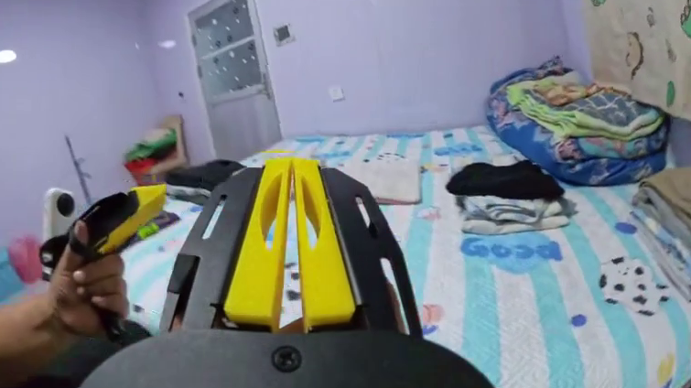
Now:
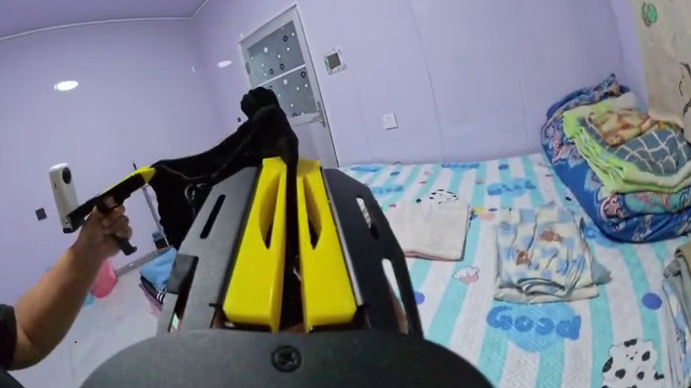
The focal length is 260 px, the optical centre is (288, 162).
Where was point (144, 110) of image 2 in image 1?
[81, 80]
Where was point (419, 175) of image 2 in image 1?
[365, 143]
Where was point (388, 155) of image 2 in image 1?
[332, 127]
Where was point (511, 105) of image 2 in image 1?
[455, 81]
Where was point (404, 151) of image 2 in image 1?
[349, 123]
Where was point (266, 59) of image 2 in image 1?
[214, 31]
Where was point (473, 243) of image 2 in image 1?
[429, 189]
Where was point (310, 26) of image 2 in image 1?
[262, 0]
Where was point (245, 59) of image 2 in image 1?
[192, 31]
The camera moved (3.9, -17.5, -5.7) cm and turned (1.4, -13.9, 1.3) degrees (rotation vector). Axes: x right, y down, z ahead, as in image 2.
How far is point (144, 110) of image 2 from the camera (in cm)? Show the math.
Same point in image 1: (81, 80)
Lens distortion: too large to triangulate
Depth: about 282.1 cm
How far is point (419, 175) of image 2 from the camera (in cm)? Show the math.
Same point in image 1: (365, 143)
Lens distortion: too large to triangulate
Depth: about 151.1 cm
